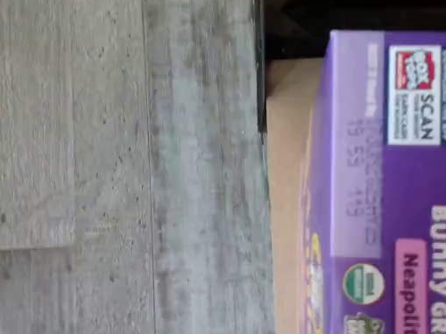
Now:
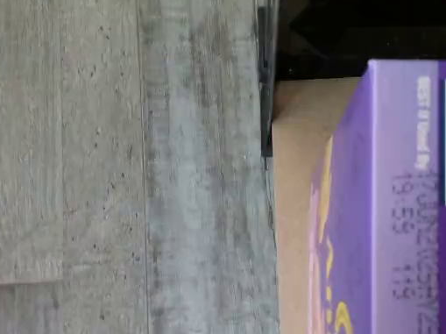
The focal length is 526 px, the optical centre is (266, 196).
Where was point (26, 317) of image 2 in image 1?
[42, 279]
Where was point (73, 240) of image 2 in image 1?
[84, 209]
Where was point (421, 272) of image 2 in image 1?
[368, 195]
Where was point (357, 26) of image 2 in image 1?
[342, 8]
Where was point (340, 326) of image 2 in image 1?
[313, 253]
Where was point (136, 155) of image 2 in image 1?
[141, 130]
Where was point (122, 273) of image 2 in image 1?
[129, 239]
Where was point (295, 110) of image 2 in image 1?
[288, 87]
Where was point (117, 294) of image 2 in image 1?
[125, 258]
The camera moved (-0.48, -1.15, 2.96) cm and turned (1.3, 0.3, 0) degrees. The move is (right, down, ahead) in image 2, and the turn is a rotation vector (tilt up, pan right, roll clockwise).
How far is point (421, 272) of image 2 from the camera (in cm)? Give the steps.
Match in image 1: (368, 195)
Lens distortion: small
With the camera's turn undone = (368, 195) rotated by (-1.3, -0.3, 0) degrees = (365, 207)
Disparity in y = 207 - 272 = -65 px
Pixels from centre = 207 - 196 = 11 px
Depth = (focal length * move down - pixels from centre * move ahead) / disparity = (526 * (-1.15) - 11 * 2.96) / (-65) = (-604.9 - 32.56) / (-65) = -637.46 / (-65) = 9.8 cm
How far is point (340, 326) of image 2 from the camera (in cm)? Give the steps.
Match in image 1: (313, 253)
Lens distortion: small
With the camera's turn undone = (313, 253) rotated by (-1.3, -0.3, 0) degrees = (310, 265)
Disparity in y = 265 - 326 = -61 px
Pixels from centre = 265 - 196 = 69 px
Depth = (focal length * move down - pixels from centre * move ahead) / disparity = (526 * (-1.15) - 69 * 2.96) / (-61) = (-604.9 - 204.24) / (-61) = -809.14 / (-61) = 13.3 cm
